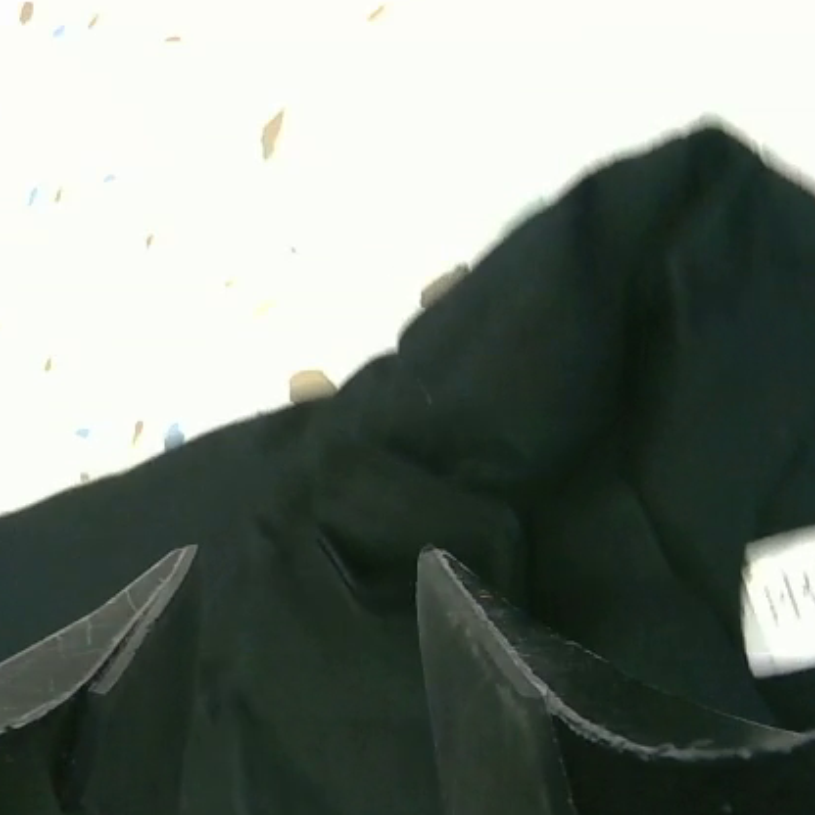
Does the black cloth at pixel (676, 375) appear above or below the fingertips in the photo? above
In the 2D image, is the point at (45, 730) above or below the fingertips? below
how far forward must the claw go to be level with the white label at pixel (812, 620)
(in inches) roughly 0.7 inches
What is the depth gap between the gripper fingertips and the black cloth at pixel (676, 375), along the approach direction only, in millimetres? roughly 72 millimetres
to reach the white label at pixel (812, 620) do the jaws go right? yes
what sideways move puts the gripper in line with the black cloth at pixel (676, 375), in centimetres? 9.9 centimetres to the right
